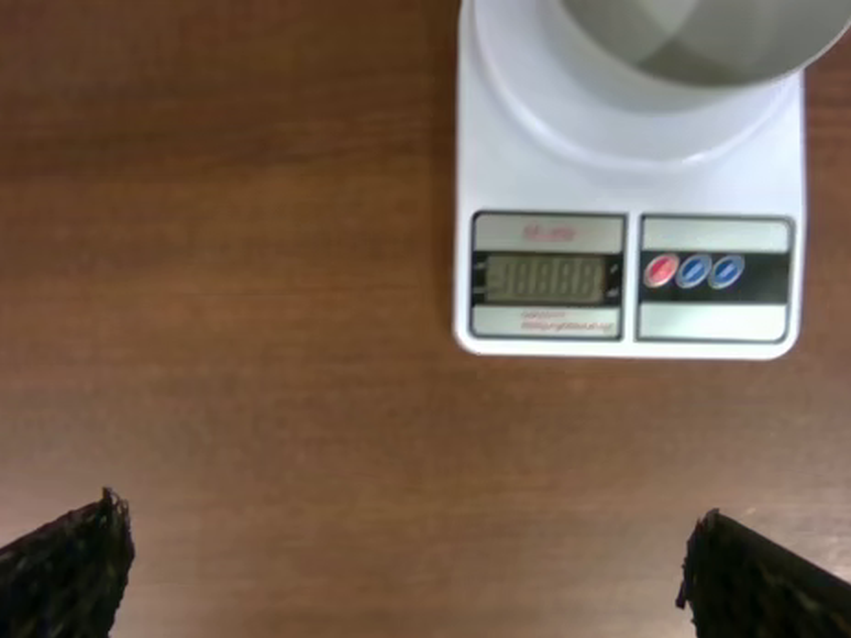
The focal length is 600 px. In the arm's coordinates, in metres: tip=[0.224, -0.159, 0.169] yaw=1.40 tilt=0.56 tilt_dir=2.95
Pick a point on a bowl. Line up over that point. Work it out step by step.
Bowl: pixel (685, 26)
Where the gripper would land: (411, 443)
Offset right in the image ≈ 0.113 m
Offset up in the image ≈ 0.176 m
Image right, in the arm's axes = (cos(yaw), sin(yaw)) = (cos(1.40), sin(1.40)) = (0.170, 0.985)
Image up, in the arm's axes = (-sin(yaw), cos(yaw)) = (-0.985, 0.170)
Move = offset right × image right + offset up × image up = 0.113 × (0.170, 0.985) + 0.176 × (-0.985, 0.170) = (-0.154, 0.141) m
Target = tip + move = (0.224, -0.159) + (-0.154, 0.141) = (0.070, -0.018) m
Length of the move = √((-0.154)² + 0.141²) = 0.209 m
Already lined up (within 0.02 m)? 0.209 ≥ 0.02, so no
